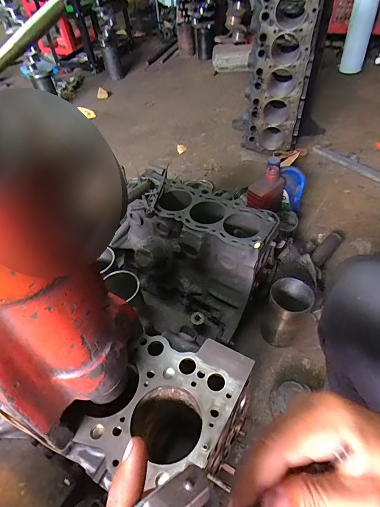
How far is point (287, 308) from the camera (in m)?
0.718
